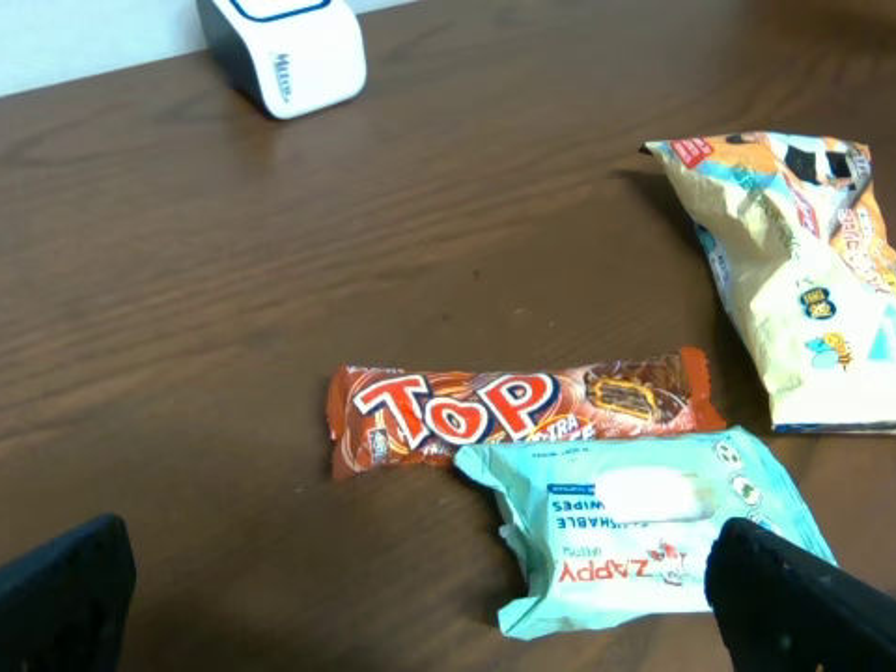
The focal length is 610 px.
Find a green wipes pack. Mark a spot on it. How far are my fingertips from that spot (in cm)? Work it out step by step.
Where the fingertips would meet: pixel (410, 551), depth ≈ 9.5 cm
Green wipes pack: pixel (618, 506), depth ≈ 21.0 cm
Ahead = object depth - fingertip depth = 21.0 - 9.5 = 11.5 cm
Right of the fingertips ≈ 7.1 cm
Down from the fingertips ≈ 2.5 cm
Straight-line distance = √(ahead² + right² + down²) = √(11.5² + 7.1² + 2.5²) = 13.7 cm
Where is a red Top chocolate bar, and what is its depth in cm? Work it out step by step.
Position in the image: (402, 413)
Opposite edges: (328, 423), (708, 376)
Size in pixels = √((708 - 328)² + (423 - 376)²) = 383 px
Actual size ≈ 17.1 cm
Depth = focal length · actual size / size in pixels = 610 · 17.1 / 383 = 27.2 cm
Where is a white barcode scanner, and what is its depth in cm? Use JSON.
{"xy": [286, 43], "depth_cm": 41.2}
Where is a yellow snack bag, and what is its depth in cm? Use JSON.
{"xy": [874, 364], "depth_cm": 24.3}
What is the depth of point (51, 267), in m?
0.34
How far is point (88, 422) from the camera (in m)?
0.27
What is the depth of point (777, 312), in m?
0.27
